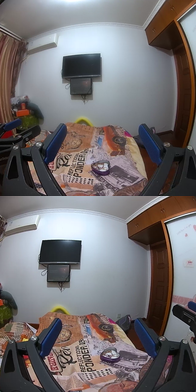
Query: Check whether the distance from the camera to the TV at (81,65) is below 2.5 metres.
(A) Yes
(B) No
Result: A
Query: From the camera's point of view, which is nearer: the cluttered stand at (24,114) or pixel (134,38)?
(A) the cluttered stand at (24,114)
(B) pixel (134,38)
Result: A
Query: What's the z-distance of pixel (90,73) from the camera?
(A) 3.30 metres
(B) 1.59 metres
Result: B
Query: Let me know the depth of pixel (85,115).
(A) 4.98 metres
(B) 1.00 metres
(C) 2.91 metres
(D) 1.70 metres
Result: D
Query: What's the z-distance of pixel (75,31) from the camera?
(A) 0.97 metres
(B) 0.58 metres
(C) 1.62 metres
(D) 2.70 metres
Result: C
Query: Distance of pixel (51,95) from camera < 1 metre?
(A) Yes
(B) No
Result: B
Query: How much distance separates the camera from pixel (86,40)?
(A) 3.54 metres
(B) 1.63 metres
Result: B
